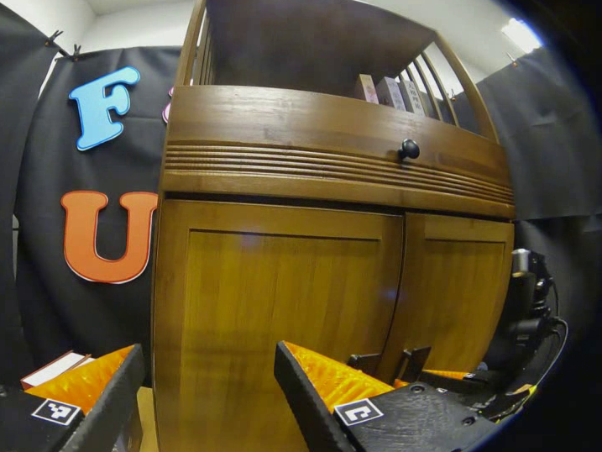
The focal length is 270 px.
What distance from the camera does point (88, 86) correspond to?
523 millimetres

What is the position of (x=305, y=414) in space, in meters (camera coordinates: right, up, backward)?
(0.010, -0.087, -0.086)

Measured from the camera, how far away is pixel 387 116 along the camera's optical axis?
297mm

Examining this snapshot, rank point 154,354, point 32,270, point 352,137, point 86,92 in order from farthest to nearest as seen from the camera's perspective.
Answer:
point 86,92 → point 32,270 → point 352,137 → point 154,354

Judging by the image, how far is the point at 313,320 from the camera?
0.27 meters

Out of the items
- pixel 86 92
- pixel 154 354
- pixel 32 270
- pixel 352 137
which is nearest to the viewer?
pixel 154 354

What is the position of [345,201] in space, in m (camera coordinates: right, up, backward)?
(0.046, 0.028, -0.269)

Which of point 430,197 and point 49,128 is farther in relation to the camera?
point 49,128

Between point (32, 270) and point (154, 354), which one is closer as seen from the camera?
point (154, 354)

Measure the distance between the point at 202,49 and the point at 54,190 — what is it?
1.846 ft

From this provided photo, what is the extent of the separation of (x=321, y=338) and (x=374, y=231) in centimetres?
14.0

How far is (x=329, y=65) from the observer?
64.1cm

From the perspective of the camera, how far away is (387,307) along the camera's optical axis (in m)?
0.29

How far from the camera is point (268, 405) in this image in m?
0.26

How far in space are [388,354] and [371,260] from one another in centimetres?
14.5

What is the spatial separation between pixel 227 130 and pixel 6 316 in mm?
746

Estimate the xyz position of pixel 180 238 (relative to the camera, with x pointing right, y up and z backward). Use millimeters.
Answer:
(-109, -13, -227)

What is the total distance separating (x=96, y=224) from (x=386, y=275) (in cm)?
67.2

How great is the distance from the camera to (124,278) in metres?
0.57

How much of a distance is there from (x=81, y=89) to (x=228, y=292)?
0.84m

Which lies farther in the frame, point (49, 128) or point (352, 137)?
point (49, 128)

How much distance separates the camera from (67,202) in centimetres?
50.0

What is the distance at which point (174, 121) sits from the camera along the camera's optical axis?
22.9 centimetres
